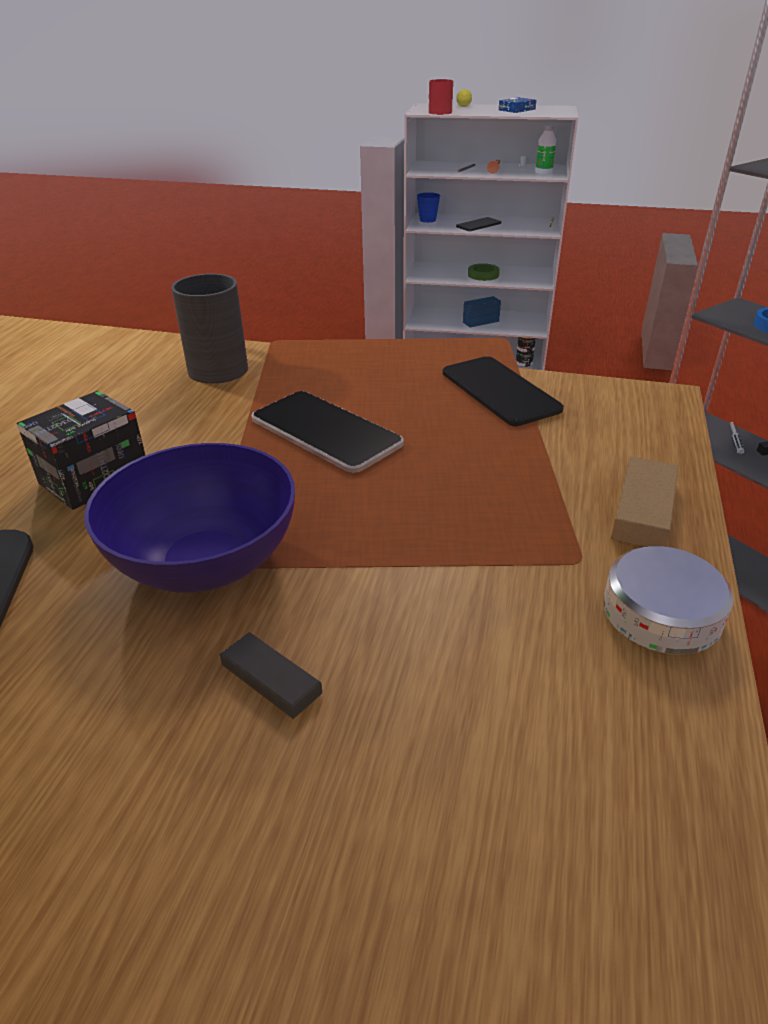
Is the spot at pixel (173, 1023) or the box near (80, 445) the nearer one? Format: JSON
Answer: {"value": "spot at pixel (173, 1023)"}
In three-dimensional space, how far apart are the phone near (328, 431) and the bowl near (192, 515)? I need it in mm. No need to be exact. Format: JSON
Answer: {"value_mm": 180}
i need the depth for the bowl near (192, 515)
I need it in mm. No need to be exact. Format: JSON
Answer: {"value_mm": 624}
hey which is further back, the mug near (210, 327) or the spot at pixel (278, 498)
Format: JSON
Answer: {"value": "mug near (210, 327)"}
In this picture, how far from the camera is the phone near (328, 431)? I need it in mm. No need to be exact. Format: JSON
Answer: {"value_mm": 739}
So how far is the box near (80, 445) from the mug near (210, 327)? I need it in mm. No need to be exact. Format: JSON
Answer: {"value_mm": 241}
Measure how much further back the spot at pixel (326, 195) is relative to the spot at pixel (198, 459). I need it in mm. No need to be exact. Format: JSON
Answer: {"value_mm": 4244}
